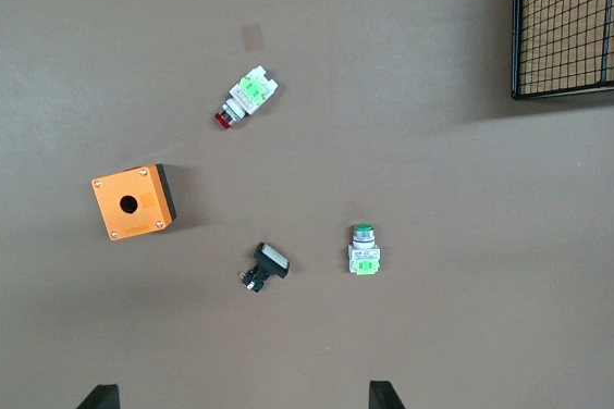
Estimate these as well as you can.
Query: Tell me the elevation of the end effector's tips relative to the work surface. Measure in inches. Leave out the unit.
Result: 16.4
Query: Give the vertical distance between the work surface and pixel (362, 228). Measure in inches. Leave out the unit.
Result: 0.7
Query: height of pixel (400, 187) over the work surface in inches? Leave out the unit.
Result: 0.0
